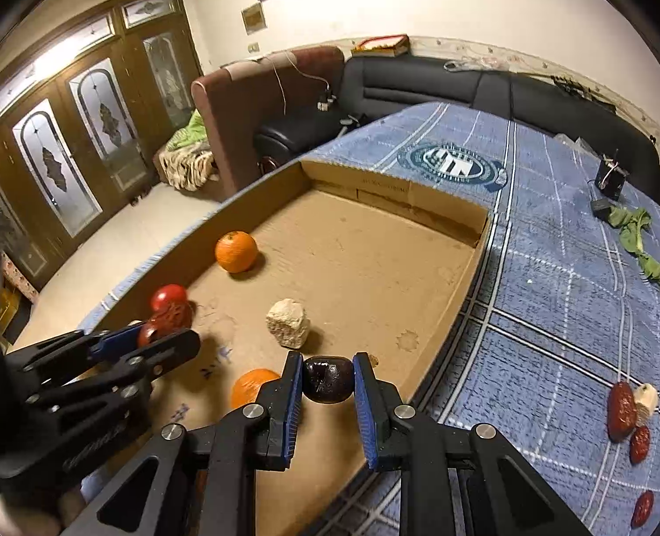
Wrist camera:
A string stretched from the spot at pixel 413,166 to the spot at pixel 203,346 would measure 12.2 in.
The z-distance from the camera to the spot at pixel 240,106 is 46.4 in.
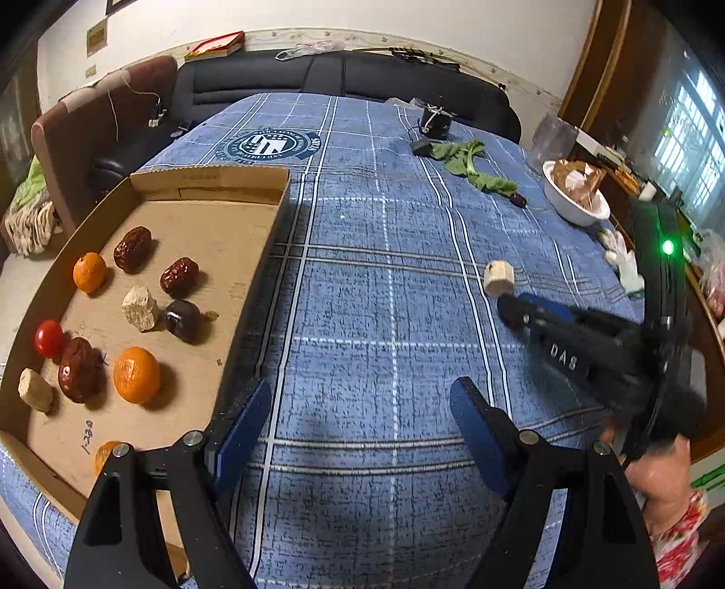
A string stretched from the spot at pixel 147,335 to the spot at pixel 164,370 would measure 1.3 in.
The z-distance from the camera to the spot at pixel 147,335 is 6.0 in.
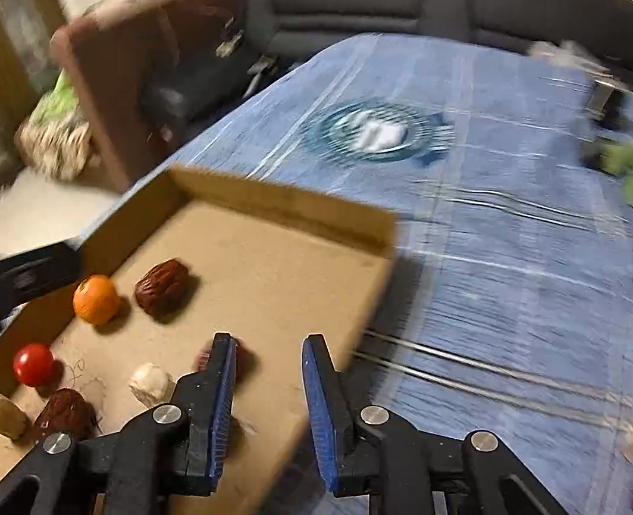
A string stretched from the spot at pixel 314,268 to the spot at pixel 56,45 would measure 56.0 in.
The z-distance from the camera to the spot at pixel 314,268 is 9.5 in.
